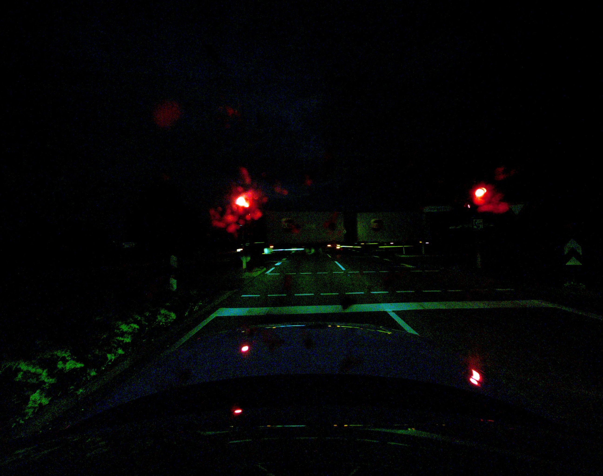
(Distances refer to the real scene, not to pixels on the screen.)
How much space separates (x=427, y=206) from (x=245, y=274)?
15.0 metres

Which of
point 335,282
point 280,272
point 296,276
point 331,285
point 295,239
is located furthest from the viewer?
point 295,239

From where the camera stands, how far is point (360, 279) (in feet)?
26.8

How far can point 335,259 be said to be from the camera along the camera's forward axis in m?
15.6

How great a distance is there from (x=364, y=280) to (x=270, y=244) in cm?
1343

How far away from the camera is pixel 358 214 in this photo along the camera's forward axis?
21.9 m

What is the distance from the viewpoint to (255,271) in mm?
10031

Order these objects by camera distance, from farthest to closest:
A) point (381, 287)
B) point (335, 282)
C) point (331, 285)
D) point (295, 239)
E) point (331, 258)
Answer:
point (295, 239) → point (331, 258) → point (335, 282) → point (331, 285) → point (381, 287)

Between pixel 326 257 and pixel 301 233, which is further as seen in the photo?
pixel 301 233

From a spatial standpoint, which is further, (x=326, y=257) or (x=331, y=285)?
(x=326, y=257)

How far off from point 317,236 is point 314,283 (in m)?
13.3

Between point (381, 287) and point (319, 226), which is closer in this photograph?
point (381, 287)

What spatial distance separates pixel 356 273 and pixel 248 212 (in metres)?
5.73

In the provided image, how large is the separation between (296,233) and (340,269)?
974cm

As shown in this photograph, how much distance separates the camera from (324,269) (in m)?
11.0

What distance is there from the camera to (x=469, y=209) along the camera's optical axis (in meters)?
10.1

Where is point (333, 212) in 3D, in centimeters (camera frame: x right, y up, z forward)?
(257, 225, 2129)

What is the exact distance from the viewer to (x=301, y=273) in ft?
32.1

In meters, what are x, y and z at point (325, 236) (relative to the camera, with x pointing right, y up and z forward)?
(1.85, -0.02, 20.97)

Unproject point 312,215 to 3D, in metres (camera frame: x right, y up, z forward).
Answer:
(0.62, 1.96, 20.71)

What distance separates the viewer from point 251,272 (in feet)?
31.9

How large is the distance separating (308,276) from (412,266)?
20.1 feet

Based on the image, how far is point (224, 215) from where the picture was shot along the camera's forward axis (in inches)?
1403
